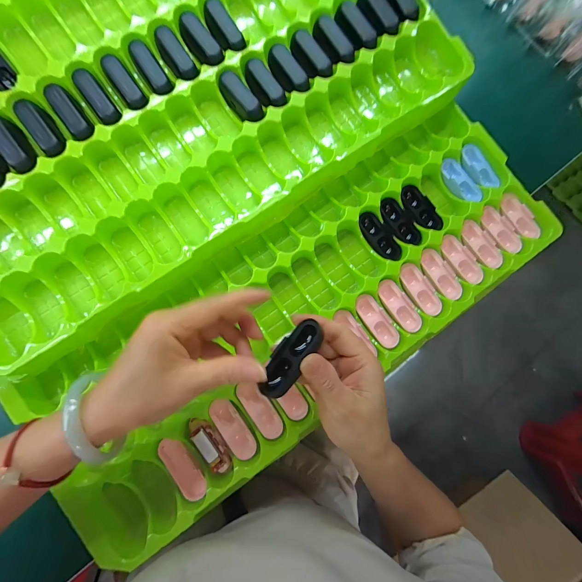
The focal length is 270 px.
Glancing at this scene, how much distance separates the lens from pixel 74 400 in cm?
17.1

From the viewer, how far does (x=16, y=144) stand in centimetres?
25.9

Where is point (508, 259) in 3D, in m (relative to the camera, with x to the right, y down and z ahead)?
(0.240, -0.035, 0.298)

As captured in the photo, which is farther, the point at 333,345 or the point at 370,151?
the point at 370,151

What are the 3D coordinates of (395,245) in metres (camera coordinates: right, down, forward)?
(0.118, -0.051, 0.305)

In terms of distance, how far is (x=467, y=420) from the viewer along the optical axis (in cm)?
91.5

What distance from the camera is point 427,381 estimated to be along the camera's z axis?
100.1 cm

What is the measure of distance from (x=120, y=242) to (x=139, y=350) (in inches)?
5.93

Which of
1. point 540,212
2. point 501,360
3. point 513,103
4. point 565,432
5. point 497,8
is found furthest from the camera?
point 501,360

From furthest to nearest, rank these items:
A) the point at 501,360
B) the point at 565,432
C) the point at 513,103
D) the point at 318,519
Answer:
1. the point at 501,360
2. the point at 565,432
3. the point at 513,103
4. the point at 318,519

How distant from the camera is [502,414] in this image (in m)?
0.930

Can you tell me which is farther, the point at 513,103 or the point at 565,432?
the point at 565,432

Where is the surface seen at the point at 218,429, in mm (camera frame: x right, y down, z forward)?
(-72, 138, 270)

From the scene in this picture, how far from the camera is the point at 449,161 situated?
0.321m

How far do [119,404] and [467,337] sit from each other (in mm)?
1128

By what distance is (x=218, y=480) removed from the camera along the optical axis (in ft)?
0.859

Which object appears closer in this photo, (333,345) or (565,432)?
(333,345)

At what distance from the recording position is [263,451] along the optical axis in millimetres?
259

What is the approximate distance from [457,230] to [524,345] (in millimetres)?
924

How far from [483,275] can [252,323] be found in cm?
26.2

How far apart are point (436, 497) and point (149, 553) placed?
0.282 metres

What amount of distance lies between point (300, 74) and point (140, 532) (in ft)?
1.540

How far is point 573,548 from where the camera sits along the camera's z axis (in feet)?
1.926
